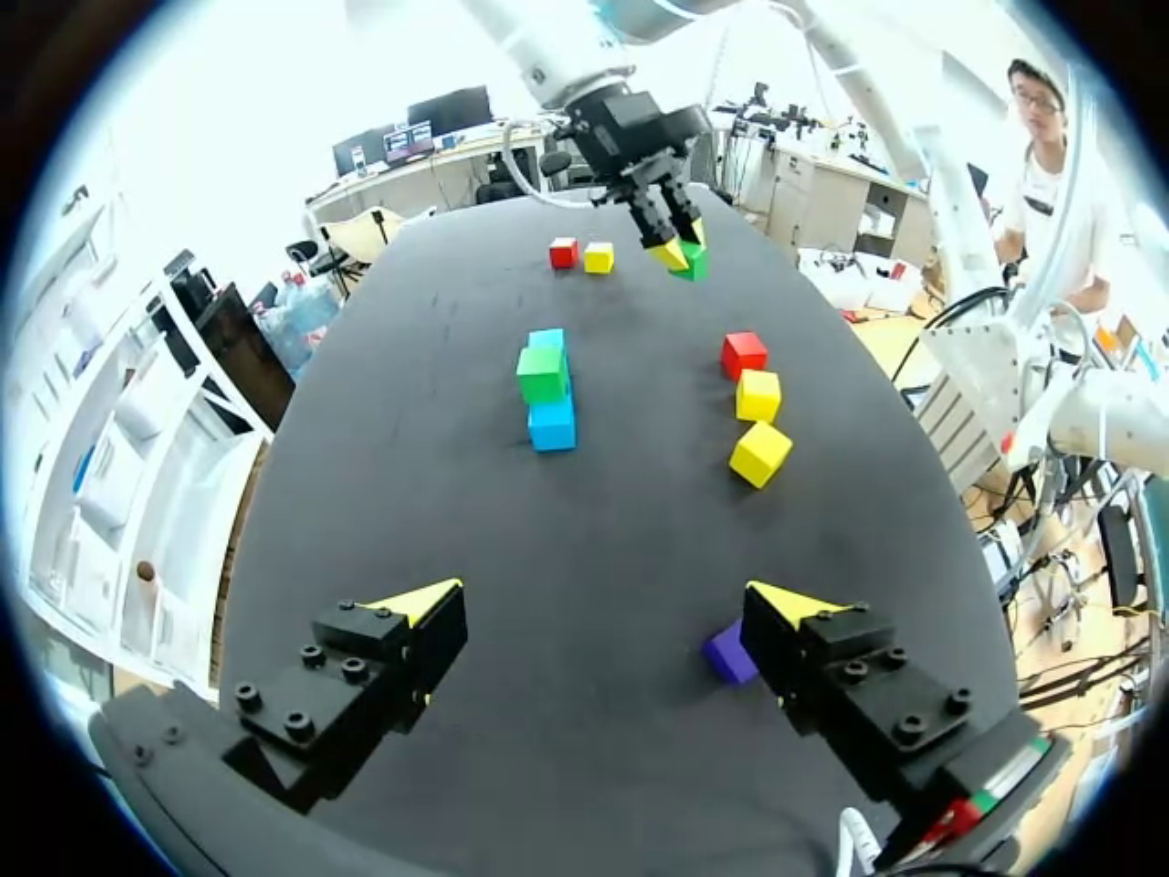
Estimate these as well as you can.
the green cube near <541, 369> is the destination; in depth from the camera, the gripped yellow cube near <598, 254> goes closer
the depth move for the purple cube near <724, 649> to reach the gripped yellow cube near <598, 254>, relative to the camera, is farther
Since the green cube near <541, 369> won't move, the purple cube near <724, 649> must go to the left in the image to meet it.
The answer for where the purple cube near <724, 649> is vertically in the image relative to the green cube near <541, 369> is down.
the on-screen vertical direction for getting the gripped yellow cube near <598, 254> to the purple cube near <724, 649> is down
